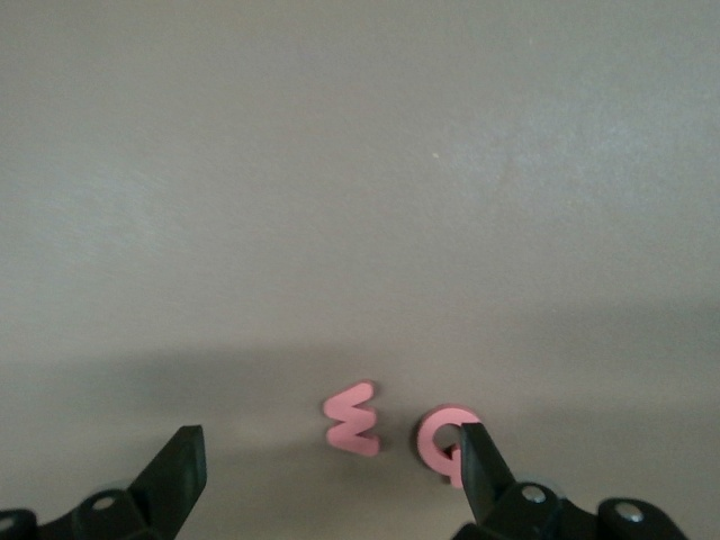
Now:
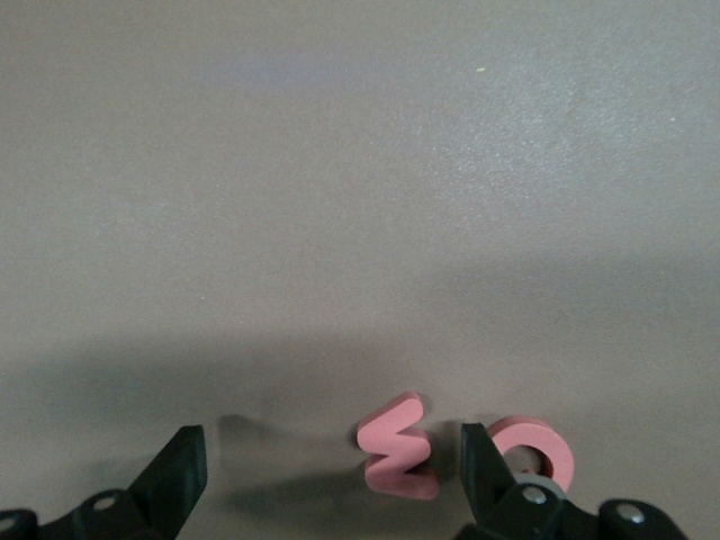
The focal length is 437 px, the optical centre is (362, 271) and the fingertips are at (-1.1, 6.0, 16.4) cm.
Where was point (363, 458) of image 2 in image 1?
[325, 423]
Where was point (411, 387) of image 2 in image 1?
[366, 375]
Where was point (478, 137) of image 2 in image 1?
[430, 203]
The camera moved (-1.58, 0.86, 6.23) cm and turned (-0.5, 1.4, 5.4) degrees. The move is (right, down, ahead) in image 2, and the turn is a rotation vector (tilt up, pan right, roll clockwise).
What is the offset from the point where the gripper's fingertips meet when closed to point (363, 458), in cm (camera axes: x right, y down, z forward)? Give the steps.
Match in image 1: (325, 423)
Lens distortion: small
With the camera's turn undone = (325, 423) rotated by (0.5, -1.4, -5.4) degrees = (329, 422)
Disparity in y = 422 - 458 = -36 px
Pixels from centre = 422 - 271 = 151 px
Depth = (focal length * move down - pixels from centre * move ahead) / disparity = (437 * 0.86 - 151 * 6.23) / (-36) = (375.82 - 940.73) / (-36) = -564.91 / (-36) = 15.7 cm
Right of the camera = (x - centre x) * depth / focal length = (363 - 362) * 15.7 / 437 = 0.0 cm
Down from the camera = (y - centre y) * depth / focal length = (458 - 271) * 15.7 / 437 = 6.7 cm
From the fingertips = (right, down, depth) - fingertips = (0.0, 6.7, 15.7) - (-1.1, 6.0, 16.4) = (1.1, 0.7, -0.7) cm
Between the fingers? yes
